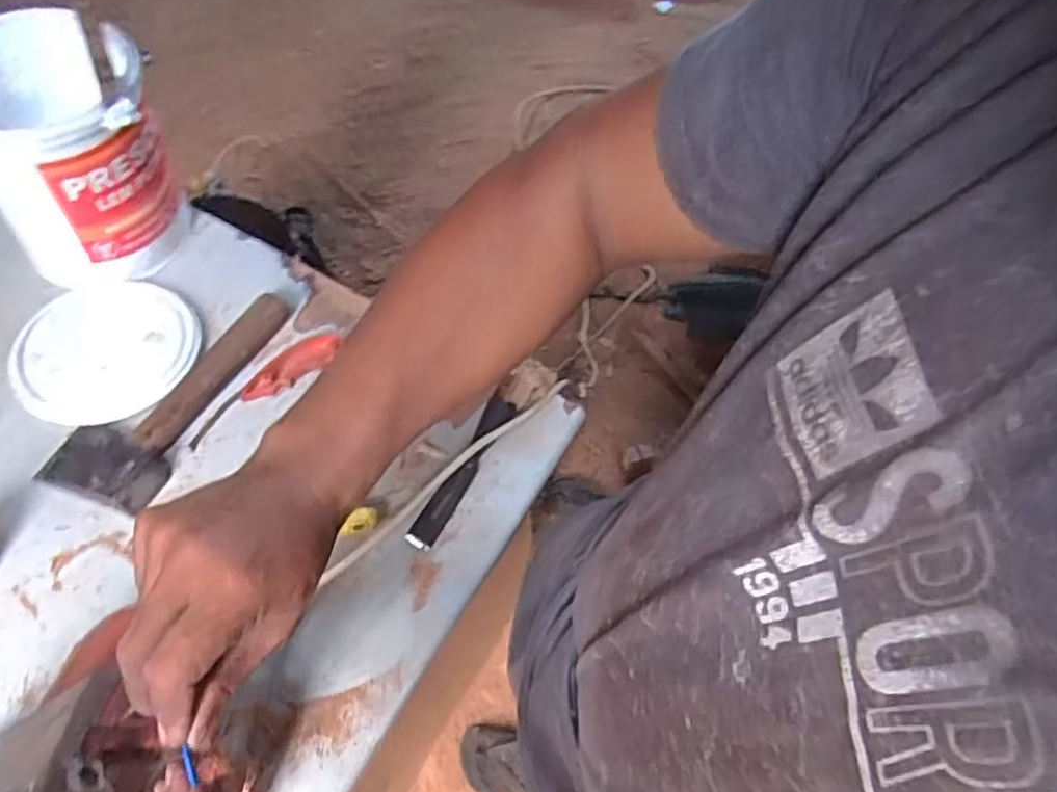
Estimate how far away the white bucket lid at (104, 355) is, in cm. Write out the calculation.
Edges: (9, 353), (200, 353)
Actual size ≈ 19.2 cm
Size in the image = 200 − 9 = 191 px
Focal length ≈ 730 px
Distance = focal length × actual size / size in the image = 730 × 19.2 / 191 = 73.4 cm
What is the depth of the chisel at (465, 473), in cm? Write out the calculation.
Edges: (509, 399), (414, 550)
Actual size ≈ 16.6 cm
Size in the image = √((509 − 414)² + (550 − 399)²) = 178 px
Distance = focal length × actual size / size in the image = 730 × 16.6 / 178 = 68.1 cm
